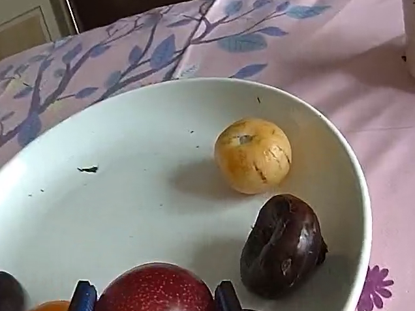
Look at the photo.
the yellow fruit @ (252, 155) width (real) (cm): 4
